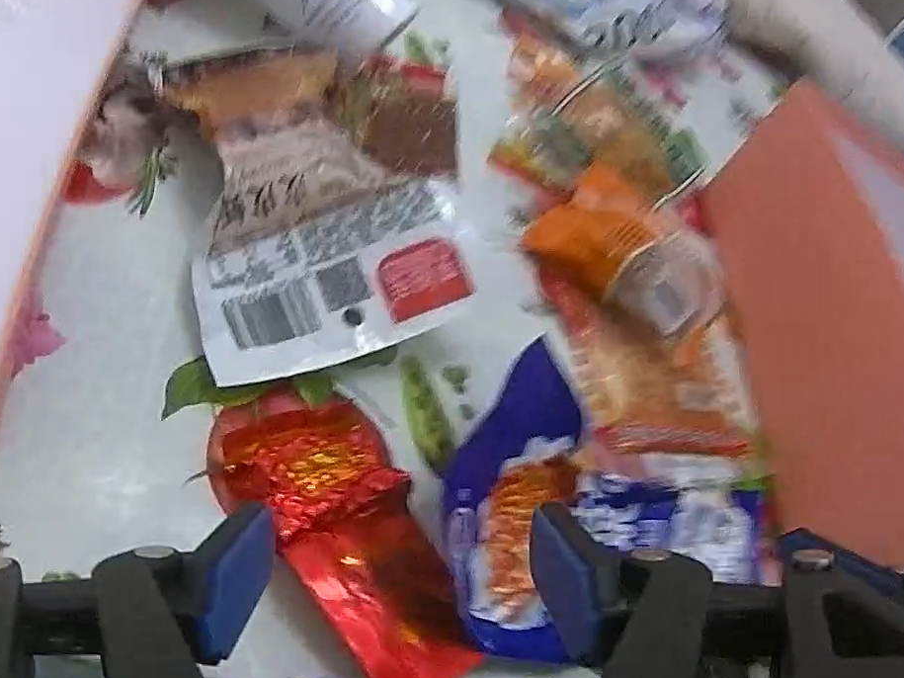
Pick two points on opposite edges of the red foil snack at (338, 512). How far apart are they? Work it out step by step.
Physical size: about 10.7 cm
Endpoints: (265, 418), (462, 673)
Size in pixels = sqrt((462 - 265)^2 + (673 - 418)^2) = 322 px
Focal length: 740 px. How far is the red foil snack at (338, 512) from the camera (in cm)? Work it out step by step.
Depth = focal length * physical size / size in pixels = 740 * 10.7 / 322 = 24.6 cm
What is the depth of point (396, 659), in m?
0.214
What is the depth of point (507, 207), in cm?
39.0
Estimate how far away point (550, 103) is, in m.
0.454
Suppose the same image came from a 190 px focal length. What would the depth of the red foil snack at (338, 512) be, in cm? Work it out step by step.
Depth = focal length * physical size / size in pixels = 190 * 10.7 / 322 = 6.3 cm
